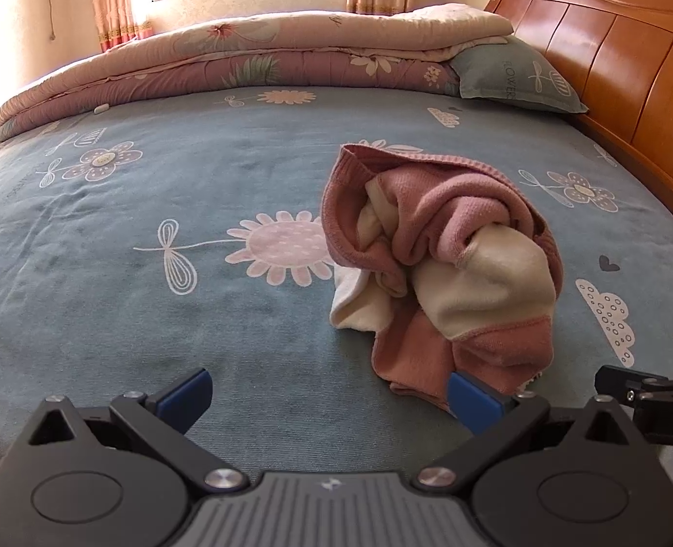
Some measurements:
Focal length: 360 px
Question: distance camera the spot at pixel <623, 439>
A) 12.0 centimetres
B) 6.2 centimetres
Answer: B) 6.2 centimetres

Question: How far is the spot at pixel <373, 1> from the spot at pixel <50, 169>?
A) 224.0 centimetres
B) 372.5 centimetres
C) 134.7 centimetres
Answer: A) 224.0 centimetres

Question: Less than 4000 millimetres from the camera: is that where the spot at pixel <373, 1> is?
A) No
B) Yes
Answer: B) Yes

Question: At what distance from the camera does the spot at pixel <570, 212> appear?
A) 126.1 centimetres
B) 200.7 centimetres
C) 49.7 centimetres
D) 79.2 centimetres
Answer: C) 49.7 centimetres

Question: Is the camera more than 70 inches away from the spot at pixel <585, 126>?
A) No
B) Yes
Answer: A) No

